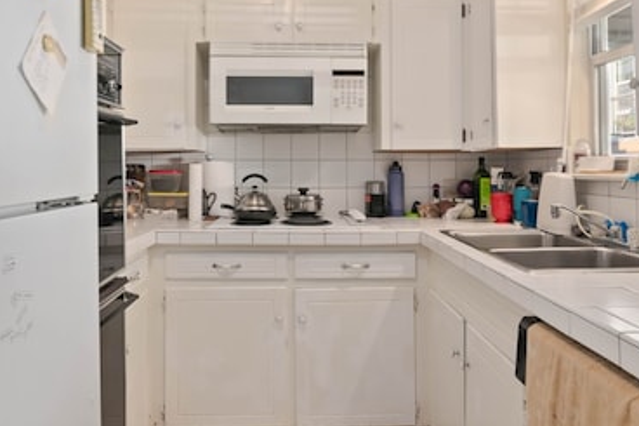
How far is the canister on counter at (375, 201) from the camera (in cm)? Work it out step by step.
Endpoints: (376, 180), (375, 217)
Actual size ~ 20.7 cm
Size in the image = sqrt((376 - 375)**2 + (217 - 180)**2) = 37 px
Focal length ~ 500 px
Distance from the camera = focal length * actual size / size in the image = 500 * 20.7 / 37 = 279.7 cm
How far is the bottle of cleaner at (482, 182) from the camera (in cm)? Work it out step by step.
Endpoints: (481, 155), (483, 216)
Actual size ~ 33.2 cm
Size in the image = sqrt((483 - 481)**2 + (216 - 155)**2) = 61 px
Distance from the camera = focal length * actual size / size in the image = 500 * 33.2 / 61 = 272.1 cm
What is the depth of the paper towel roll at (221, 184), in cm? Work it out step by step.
Endpoints: (219, 159), (220, 215)
Actual size ~ 29.5 cm
Size in the image = sqrt((220 - 219)**2 + (215 - 159)**2) = 56 px
Distance from the camera = focal length * actual size / size in the image = 500 * 29.5 / 56 = 263.4 cm
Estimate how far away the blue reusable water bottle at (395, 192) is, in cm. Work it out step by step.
Endpoints: (395, 159), (397, 216)
Actual size ~ 32.0 cm
Size in the image = sqrt((397 - 395)**2 + (216 - 159)**2) = 57 px
Distance from the camera = focal length * actual size / size in the image = 500 * 32.0 / 57 = 280.7 cm
